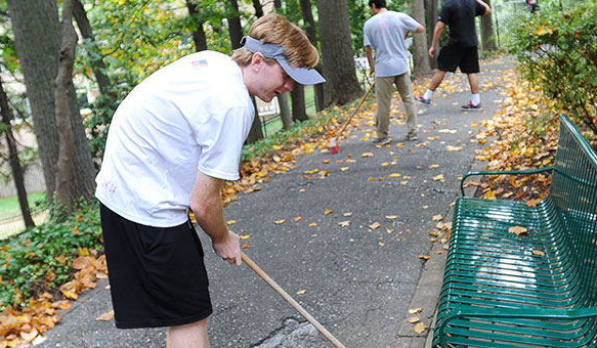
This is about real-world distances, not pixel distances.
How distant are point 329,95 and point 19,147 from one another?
14.1m

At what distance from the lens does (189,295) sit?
2.73m

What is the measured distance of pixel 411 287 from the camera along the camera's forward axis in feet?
13.5

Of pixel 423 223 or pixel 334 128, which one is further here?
pixel 334 128

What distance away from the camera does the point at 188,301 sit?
273 centimetres

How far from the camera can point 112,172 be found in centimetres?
269

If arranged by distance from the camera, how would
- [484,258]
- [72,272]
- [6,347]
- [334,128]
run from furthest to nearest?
[334,128]
[72,272]
[6,347]
[484,258]

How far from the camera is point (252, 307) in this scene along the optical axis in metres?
4.22

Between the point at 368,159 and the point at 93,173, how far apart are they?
3046mm

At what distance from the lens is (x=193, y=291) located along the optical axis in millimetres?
2736

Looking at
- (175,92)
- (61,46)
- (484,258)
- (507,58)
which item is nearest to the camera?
(175,92)

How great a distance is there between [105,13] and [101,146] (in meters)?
5.30

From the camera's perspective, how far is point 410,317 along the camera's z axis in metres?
3.71

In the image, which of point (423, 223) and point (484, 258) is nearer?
point (484, 258)

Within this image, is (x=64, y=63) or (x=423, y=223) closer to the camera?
(x=423, y=223)

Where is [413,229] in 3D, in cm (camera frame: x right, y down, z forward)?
(94, 45, 505)

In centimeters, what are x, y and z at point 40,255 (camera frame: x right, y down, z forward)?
(-204, 63, 554)

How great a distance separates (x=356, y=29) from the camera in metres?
19.3

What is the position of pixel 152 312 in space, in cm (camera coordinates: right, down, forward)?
(-58, 56, 274)

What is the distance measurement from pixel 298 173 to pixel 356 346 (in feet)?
13.1

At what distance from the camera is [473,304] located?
266 centimetres

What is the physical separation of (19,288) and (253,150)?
4291 millimetres

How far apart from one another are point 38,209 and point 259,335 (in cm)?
613
